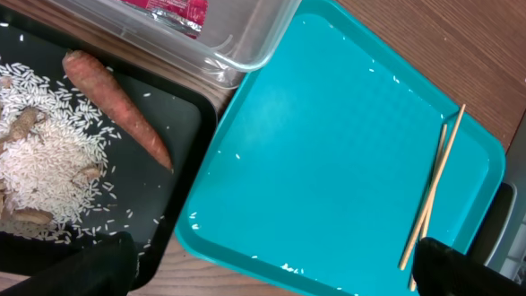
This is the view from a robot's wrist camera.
Operator: up or down in the picture so the gripper points at the carrot at (90, 77)
Robot: up
Operator: how far in front of the tool tip is the carrot at (90, 77), along the approach
(in centimeters)
Robot: 16.2 centimeters
Operator: The carrot at (90, 77), relative to the gripper: left side or right side?
Robot: left
Operator: Distance, please: fingertips to the black tray at (152, 190). (in centimeters)
Robot: 22.4 centimeters
